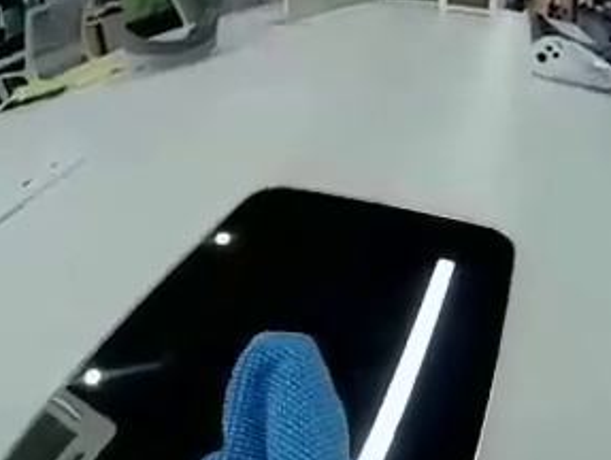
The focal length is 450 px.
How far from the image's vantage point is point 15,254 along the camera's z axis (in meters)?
0.265

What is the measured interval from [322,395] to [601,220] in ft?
0.771

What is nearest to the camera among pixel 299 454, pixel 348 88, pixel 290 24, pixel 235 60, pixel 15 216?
pixel 299 454

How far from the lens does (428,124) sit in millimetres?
382

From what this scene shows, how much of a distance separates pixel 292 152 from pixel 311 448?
0.265 metres

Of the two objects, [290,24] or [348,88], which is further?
[290,24]

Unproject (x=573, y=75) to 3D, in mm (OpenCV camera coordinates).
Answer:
(370, -232, 525)

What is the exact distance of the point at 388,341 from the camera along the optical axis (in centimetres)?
17.4

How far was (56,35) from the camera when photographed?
7.058 feet

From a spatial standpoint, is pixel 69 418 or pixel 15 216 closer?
pixel 69 418

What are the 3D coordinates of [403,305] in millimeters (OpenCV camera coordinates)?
(43, 32, 191)

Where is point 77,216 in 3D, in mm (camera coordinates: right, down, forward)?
(-163, -15, 295)

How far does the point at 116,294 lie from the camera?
21.8 cm

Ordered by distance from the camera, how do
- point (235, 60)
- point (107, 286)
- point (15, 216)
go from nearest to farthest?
point (107, 286) < point (15, 216) < point (235, 60)

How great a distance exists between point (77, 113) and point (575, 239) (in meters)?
0.591

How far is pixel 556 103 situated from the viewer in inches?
17.83

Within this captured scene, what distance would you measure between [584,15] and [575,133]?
305.4 centimetres

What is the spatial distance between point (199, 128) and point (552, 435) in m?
0.376

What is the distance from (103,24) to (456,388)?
4629mm

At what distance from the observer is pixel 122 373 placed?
0.549 ft

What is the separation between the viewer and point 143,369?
0.554ft

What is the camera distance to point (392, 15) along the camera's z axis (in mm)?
1081

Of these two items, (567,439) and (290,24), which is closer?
(567,439)
